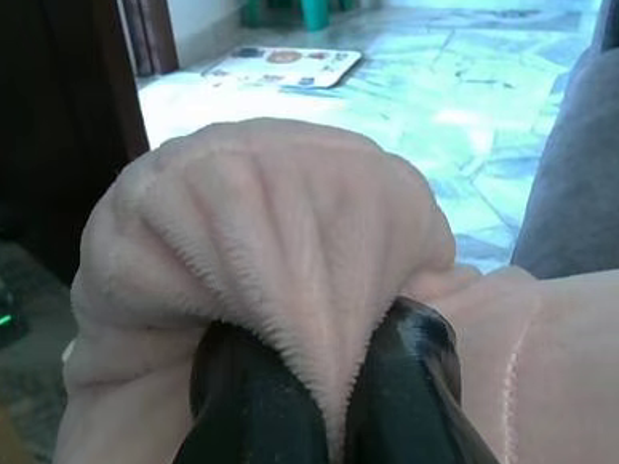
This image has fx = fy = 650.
Give me the direct distance from the spot at pixel (x=594, y=255) to the spot at pixel (x=303, y=212).
A) 218 mm
B) 71 mm
C) 380 mm
D) 125 mm
C)
Camera-to-spot at pixel (x=584, y=327) range?
A) 232 mm
B) 114 mm
B)
Give me the depth of the spot at pixel (x=199, y=202).
A) 16 mm
B) 86 mm
C) 28 mm
D) 49 mm
B)
